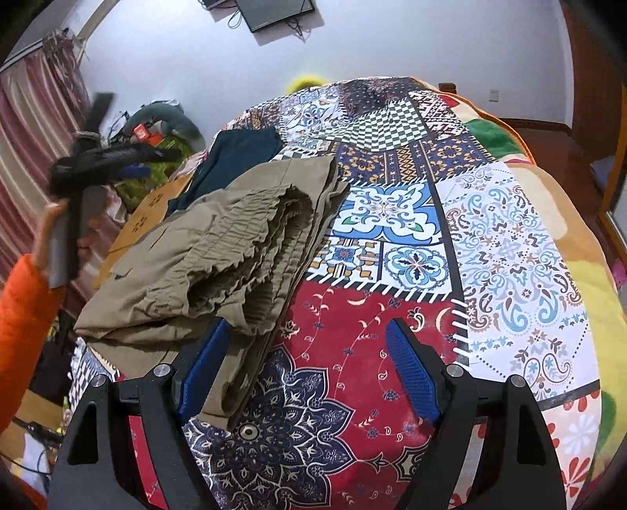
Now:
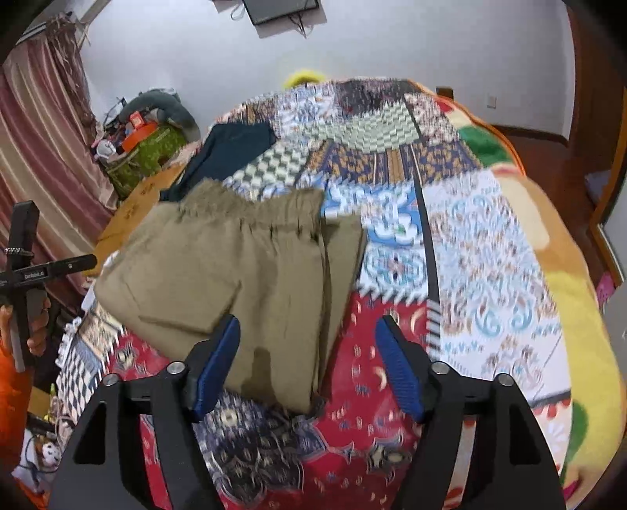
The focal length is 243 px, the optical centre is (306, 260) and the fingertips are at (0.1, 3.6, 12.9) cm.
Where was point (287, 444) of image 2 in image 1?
[313, 458]
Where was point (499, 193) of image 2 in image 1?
[513, 184]
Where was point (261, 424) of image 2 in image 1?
[284, 438]
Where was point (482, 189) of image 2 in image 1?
[497, 181]
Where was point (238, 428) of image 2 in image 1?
[259, 444]
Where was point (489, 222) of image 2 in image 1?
[506, 214]
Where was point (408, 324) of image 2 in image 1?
[434, 324]
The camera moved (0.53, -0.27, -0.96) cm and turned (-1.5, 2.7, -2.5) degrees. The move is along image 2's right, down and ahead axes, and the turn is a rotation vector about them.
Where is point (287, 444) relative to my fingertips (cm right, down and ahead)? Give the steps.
Match in image 1: (313, 458)
Lens distortion: too large to triangulate
Depth by eye ≈ 11.4 cm
Right of the camera ≈ -1.1 cm
Down from the camera ≈ 11.0 cm
Offset = (right, down, depth) - fingertips = (-1.1, 11.0, 11.4) - (0.1, 3.6, 12.9) = (-1.2, 7.4, -1.5) cm
Between the fingers? no
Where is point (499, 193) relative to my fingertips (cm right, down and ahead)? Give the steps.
Match in image 1: (513, 184)
Lens distortion: too large to triangulate
Depth by eye ≈ 19.5 cm
Right of the camera ≈ 21.0 cm
Down from the camera ≈ -7.3 cm
Offset = (right, down, depth) - fingertips = (21.0, -7.3, 19.5) - (0.1, 3.6, 12.9) = (20.9, -10.9, 6.6) cm
Between the fingers? no
